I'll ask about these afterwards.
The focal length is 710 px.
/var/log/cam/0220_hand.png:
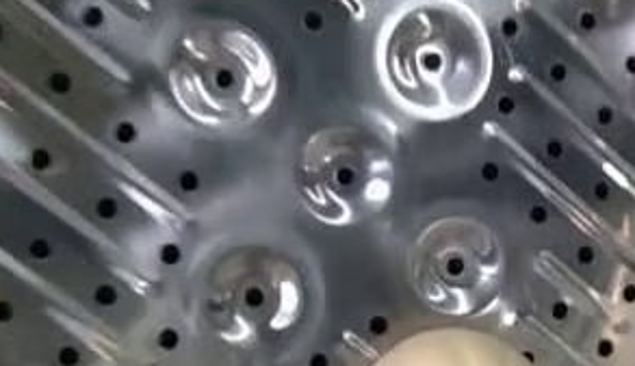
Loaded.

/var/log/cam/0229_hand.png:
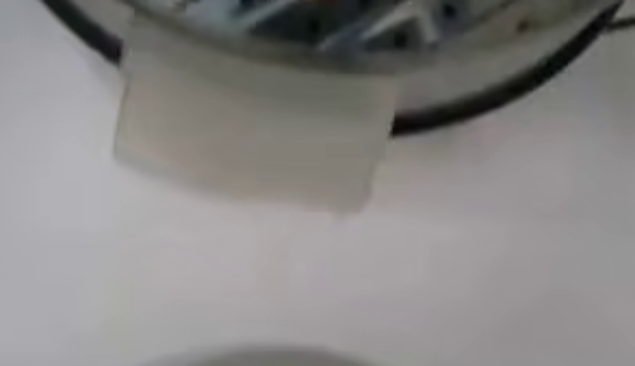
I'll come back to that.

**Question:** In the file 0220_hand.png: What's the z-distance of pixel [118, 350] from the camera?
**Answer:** 23.9 cm

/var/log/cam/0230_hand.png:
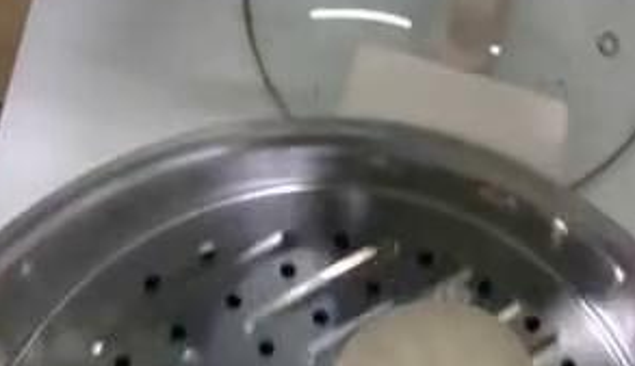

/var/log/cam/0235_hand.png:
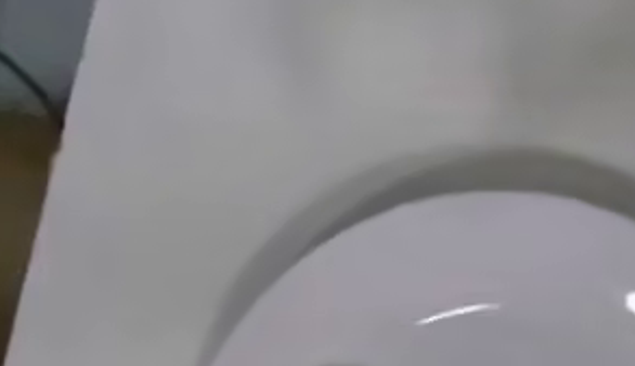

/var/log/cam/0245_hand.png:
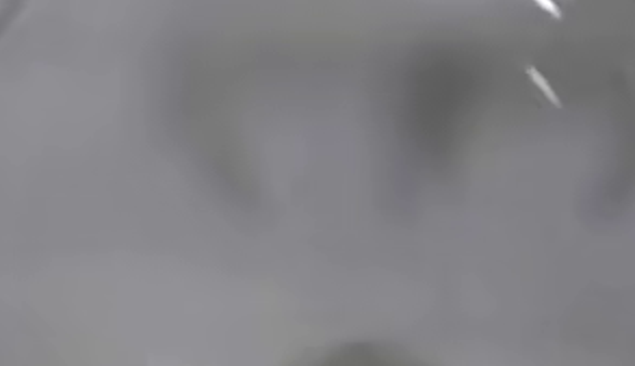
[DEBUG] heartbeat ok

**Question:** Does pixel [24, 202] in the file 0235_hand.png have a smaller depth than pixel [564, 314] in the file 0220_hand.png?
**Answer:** no

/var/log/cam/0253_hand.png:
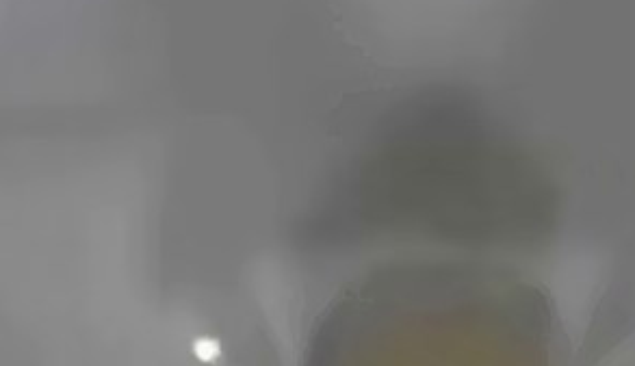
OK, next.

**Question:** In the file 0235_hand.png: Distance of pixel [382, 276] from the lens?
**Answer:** 34.1 cm

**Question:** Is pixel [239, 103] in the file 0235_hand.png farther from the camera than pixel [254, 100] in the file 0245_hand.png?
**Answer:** yes

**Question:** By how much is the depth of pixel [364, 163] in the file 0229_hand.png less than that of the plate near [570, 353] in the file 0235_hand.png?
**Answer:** 11.5 cm

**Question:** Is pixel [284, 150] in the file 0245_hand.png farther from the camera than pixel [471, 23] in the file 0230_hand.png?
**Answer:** no

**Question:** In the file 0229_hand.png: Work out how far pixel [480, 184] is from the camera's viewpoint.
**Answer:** 42.9 cm

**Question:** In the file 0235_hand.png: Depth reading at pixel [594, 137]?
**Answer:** 35.4 cm

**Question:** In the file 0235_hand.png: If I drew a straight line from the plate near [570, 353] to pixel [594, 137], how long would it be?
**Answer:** 11.2 cm

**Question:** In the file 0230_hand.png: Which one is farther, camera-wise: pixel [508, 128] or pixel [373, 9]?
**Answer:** pixel [373, 9]

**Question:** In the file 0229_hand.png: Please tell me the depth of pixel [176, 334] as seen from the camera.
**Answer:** 39.8 cm

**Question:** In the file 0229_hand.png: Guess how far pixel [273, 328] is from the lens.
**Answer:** 40.1 cm

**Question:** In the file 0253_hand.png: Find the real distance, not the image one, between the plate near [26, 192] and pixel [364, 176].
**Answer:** 10.4 cm

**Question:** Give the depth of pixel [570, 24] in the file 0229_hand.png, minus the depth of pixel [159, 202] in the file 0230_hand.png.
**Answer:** -4.1 cm

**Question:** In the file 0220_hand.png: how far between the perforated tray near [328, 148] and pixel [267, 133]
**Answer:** 2.1 cm

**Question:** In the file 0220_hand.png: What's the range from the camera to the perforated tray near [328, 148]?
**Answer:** 24.6 cm

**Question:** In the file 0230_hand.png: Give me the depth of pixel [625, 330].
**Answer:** 24.0 cm

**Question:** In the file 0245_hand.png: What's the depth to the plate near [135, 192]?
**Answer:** 31.5 cm

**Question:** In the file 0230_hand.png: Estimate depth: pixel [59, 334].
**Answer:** 28.6 cm

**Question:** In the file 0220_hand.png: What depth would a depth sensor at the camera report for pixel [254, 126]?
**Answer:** 24.4 cm

